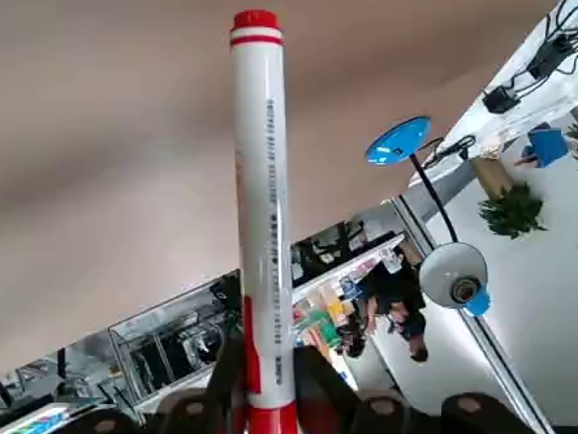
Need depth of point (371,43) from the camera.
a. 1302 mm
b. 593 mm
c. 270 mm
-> b
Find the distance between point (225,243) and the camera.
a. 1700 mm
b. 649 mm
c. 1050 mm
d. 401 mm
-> c
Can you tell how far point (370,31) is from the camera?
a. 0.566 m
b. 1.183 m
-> a
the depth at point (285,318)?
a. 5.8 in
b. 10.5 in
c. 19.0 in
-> a
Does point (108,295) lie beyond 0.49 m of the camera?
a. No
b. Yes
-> b
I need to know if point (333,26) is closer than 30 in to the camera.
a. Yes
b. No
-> a
